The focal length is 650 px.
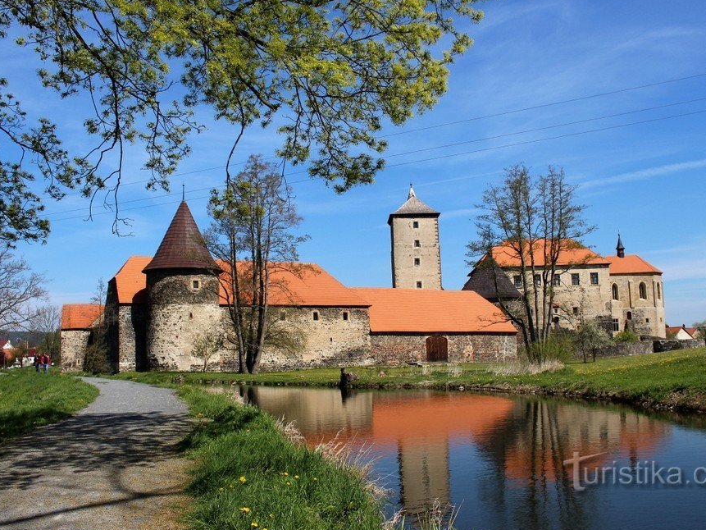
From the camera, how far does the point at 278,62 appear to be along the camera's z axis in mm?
7780

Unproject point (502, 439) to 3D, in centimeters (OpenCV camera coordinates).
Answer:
(303, 353, 1297)

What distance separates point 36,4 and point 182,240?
31.4m

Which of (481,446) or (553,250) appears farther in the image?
(553,250)

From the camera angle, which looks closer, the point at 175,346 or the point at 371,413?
the point at 371,413

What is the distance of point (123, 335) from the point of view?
1550 inches

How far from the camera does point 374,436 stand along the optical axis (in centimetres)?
1363

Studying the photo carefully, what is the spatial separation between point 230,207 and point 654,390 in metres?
14.0

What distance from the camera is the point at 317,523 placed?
222 inches

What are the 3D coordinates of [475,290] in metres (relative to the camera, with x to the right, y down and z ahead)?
(9.80, 2.00, 51.09)

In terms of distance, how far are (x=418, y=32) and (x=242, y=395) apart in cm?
1728

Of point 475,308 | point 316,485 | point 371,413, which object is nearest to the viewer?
point 316,485

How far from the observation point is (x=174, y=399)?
57.3 ft

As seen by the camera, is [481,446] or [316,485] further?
[481,446]

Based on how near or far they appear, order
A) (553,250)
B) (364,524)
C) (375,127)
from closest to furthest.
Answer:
(364,524) < (375,127) < (553,250)

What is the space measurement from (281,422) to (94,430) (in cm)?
329

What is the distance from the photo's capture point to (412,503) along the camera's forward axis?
8.47 metres

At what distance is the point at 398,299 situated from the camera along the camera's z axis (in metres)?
45.0

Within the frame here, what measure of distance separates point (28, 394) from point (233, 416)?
13.0 m

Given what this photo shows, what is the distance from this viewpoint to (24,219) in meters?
9.34

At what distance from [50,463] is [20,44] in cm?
530

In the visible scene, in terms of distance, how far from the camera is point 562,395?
819 inches

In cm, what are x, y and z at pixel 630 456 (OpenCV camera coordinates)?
(468, 323, 1072)
